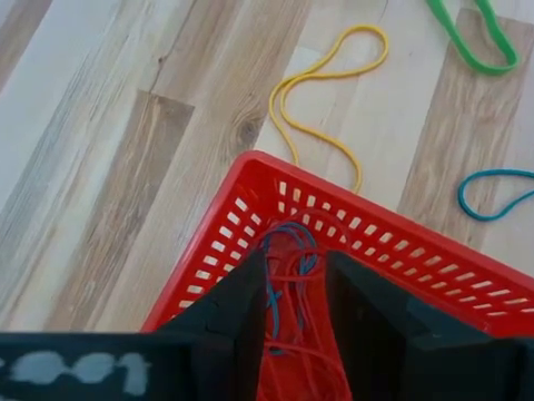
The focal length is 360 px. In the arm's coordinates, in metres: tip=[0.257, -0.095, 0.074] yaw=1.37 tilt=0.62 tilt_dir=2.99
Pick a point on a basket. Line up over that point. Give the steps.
Basket: pixel (482, 291)
Where the gripper would land: (292, 281)
Gap right in the picture ≈ 0.081 m
Gap up in the picture ≈ -0.007 m
Picture right, in the arm's axes = (cos(yaw), sin(yaw)) = (cos(1.37), sin(1.37)) = (0.199, 0.980)
Picture up, in the arm's axes = (-sin(yaw), cos(yaw)) = (-0.980, 0.199)
Move = gap right · picture right + gap up · picture up = 0.081 · (0.199, 0.980) + (-0.007) · (-0.980, 0.199) = (0.023, 0.078) m
Goal = tip + move = (0.257, -0.095) + (0.023, 0.078) = (0.280, -0.017) m
Length of the move = √(0.023² + 0.078²) = 0.081 m
Lined up already (within 0.02 m)? 0.081 ≥ 0.02, so no
